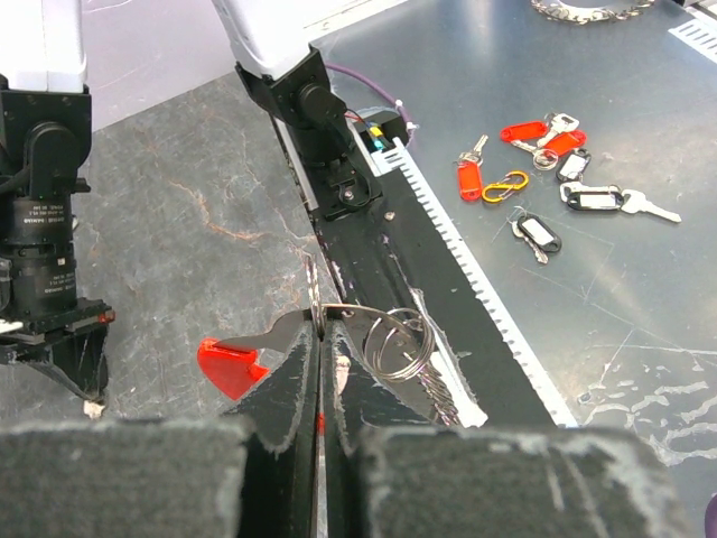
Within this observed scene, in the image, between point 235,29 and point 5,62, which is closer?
point 5,62

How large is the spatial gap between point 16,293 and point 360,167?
0.352 metres

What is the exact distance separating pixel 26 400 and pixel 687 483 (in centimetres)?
58.6

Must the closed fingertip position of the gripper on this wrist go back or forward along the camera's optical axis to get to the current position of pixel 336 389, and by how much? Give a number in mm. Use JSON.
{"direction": "back", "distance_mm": 55}

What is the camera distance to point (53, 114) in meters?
0.325

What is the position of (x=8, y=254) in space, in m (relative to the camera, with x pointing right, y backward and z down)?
(-0.270, -0.354, -0.011)

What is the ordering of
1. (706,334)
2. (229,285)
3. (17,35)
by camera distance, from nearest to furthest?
(17,35) → (706,334) → (229,285)

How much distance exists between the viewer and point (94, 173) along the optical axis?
2.198 ft

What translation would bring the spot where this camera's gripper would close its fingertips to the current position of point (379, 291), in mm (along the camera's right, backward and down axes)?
(31, -320, 3)

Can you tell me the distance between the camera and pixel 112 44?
67.7 centimetres

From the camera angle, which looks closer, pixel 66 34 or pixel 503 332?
pixel 66 34

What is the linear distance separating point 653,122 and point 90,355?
606 millimetres

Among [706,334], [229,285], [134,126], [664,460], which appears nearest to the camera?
[664,460]

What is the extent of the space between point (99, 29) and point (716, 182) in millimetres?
767

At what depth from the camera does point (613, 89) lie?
551mm

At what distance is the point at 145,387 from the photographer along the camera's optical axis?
1.514 feet

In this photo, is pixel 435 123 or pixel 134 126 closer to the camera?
pixel 435 123

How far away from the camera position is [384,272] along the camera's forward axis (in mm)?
480

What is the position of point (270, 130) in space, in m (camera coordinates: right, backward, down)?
(-0.118, -0.638, -0.184)

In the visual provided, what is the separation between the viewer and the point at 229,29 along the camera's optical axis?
42.5 centimetres

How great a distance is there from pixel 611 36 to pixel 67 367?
698 mm

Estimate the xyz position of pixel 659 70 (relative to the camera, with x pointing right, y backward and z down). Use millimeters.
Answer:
(331, -553, -220)

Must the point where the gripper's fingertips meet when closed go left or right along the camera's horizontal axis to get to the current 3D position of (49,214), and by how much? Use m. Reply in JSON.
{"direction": "left", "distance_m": 0.227}

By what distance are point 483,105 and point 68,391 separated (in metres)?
0.555

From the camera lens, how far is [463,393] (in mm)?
400

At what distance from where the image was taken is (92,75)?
27.44 inches

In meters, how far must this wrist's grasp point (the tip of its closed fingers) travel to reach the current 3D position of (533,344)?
0.309
